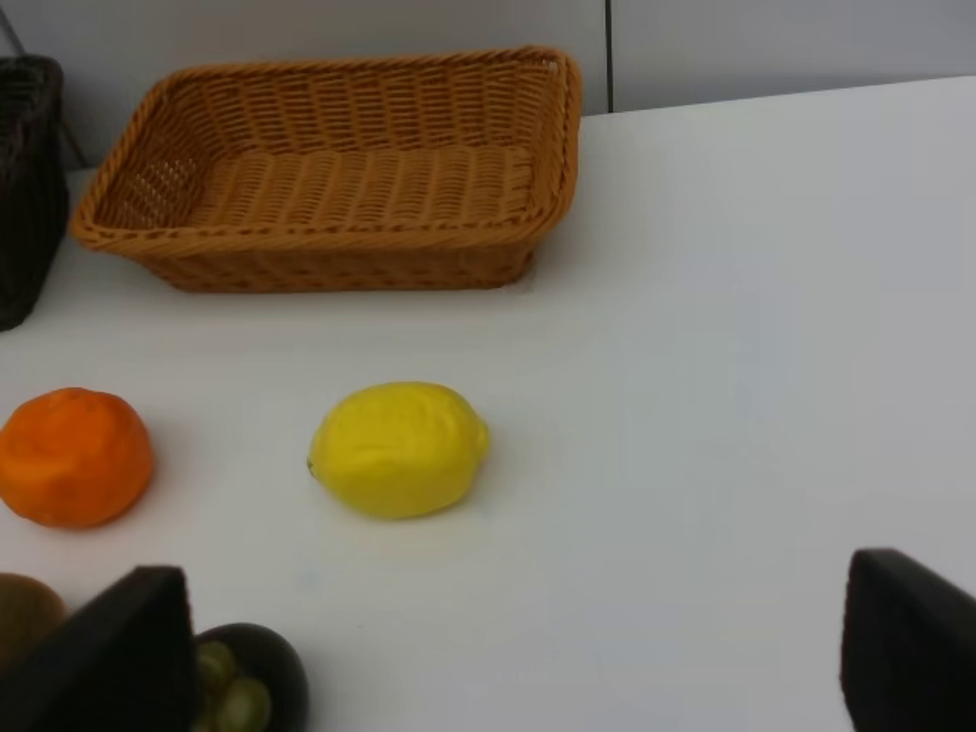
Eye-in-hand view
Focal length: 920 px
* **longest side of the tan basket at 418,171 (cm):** 29
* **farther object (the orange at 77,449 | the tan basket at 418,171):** tan basket
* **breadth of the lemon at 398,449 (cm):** 8
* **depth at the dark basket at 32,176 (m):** 0.58
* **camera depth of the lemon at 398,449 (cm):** 42
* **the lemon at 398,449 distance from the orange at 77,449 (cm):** 15
